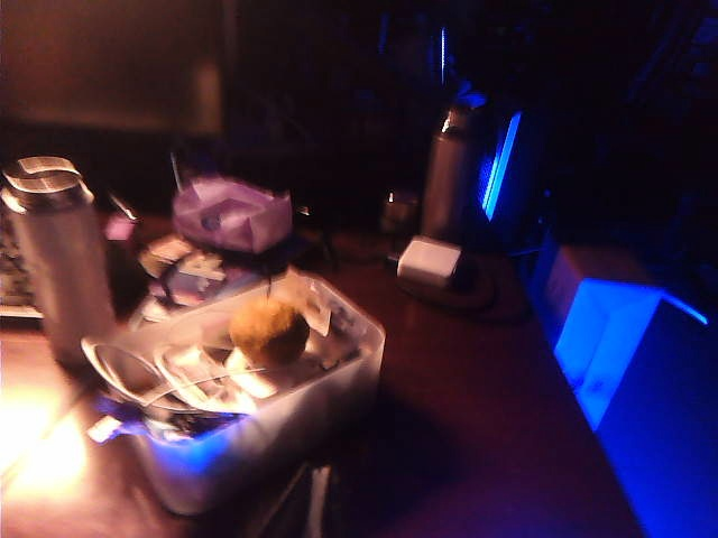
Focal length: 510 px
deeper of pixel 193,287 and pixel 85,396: pixel 193,287
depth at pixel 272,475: 442 mm
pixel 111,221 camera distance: 725 mm
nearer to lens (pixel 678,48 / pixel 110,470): pixel 110,470
